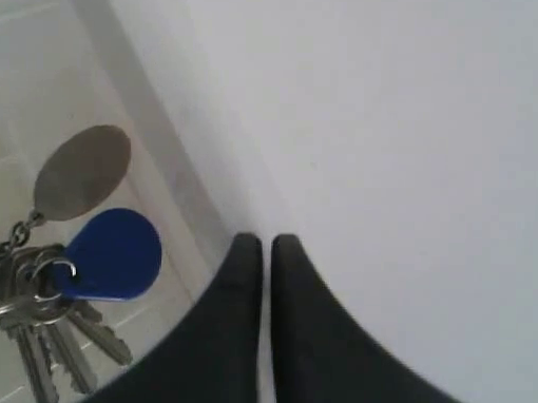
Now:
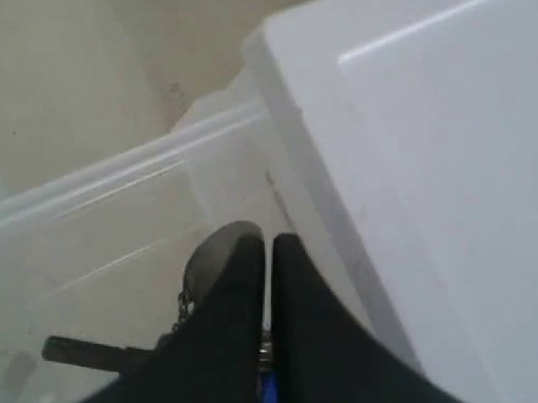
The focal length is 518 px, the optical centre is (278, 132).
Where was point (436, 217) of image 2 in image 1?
[274, 126]
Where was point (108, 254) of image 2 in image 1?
out of view
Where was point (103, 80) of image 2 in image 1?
out of view
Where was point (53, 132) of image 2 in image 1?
out of view
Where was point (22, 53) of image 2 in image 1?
out of view
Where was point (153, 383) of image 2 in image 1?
on the gripper
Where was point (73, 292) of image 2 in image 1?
out of view
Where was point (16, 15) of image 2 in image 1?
out of view
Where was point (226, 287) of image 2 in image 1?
on the gripper
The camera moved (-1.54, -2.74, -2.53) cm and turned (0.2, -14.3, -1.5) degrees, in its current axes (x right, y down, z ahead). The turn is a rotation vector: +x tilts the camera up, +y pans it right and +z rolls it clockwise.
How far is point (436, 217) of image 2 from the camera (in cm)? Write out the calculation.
Match in image 1: (274, 126)
Lens distortion: small
Corrected for the turn = (274, 126) rotated by (-0.2, 14.3, 1.5) degrees = (406, 129)
Shift in y = 129 - 217 = -88 px
Pixels from centre = 129 - 132 = -3 px
Depth = (focal length * move down - pixels from centre * move ahead) / shift = (518 * (-2.74) - (-3) * (-2.53)) / (-88) = (-1419.32 - 7.59) / (-88) = -1426.91 / (-88) = 16.2 cm
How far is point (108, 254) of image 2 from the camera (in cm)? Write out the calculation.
Match in image 1: out of view, so can't triangulate
Estimated depth ~ 34.5 cm
